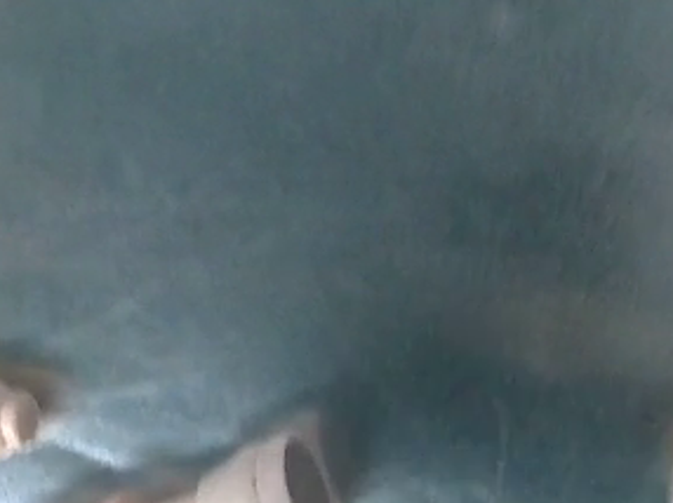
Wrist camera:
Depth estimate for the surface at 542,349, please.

About 12.7 centimeters.

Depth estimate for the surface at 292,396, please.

About 13.5 centimeters.

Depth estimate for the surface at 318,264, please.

About 13.4 centimeters.

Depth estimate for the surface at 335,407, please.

About 13.4 centimeters.

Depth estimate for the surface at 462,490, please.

About 13.0 centimeters.

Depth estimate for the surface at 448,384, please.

About 13.0 centimeters.

